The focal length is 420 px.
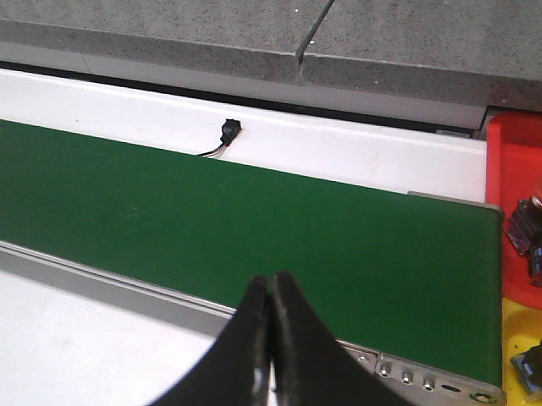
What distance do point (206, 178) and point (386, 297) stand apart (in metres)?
0.202

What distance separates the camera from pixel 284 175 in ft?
1.328

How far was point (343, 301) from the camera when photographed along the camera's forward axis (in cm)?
31.3

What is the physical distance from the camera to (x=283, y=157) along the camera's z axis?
0.522 metres

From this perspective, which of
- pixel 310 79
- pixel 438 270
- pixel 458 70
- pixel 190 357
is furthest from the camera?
pixel 310 79

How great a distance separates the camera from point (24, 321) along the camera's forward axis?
404 mm

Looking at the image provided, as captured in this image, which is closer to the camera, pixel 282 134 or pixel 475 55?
pixel 475 55

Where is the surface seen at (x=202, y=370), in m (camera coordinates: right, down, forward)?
(-0.011, 0.030, 0.070)

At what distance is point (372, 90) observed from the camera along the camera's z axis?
1.655 feet

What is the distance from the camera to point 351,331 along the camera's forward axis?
29.7cm

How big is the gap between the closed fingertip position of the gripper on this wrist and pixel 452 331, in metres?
0.223

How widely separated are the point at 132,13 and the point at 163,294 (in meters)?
0.456

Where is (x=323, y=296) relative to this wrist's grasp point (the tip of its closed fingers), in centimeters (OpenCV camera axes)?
(3.9, 4.6, 20.0)

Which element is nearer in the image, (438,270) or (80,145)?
(438,270)

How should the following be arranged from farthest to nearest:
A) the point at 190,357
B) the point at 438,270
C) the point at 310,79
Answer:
1. the point at 310,79
2. the point at 190,357
3. the point at 438,270

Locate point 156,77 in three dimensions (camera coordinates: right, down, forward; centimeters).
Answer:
(-16.9, -17.5, 63.2)

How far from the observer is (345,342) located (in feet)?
0.956

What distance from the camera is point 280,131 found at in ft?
1.825

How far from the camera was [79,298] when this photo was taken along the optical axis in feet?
1.366

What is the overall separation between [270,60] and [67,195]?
0.283 meters

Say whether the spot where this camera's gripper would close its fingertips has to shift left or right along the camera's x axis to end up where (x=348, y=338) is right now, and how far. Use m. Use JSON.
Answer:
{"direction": "right", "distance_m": 0.053}

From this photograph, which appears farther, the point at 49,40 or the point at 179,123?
the point at 49,40

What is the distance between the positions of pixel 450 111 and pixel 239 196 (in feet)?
0.952

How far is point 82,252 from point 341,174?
0.949 ft

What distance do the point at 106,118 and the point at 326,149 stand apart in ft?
1.071

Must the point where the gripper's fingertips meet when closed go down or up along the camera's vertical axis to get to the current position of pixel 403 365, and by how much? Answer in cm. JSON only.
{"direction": "down", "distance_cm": 8.2}

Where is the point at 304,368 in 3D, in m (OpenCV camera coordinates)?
(0.006, 0.029, 0.070)
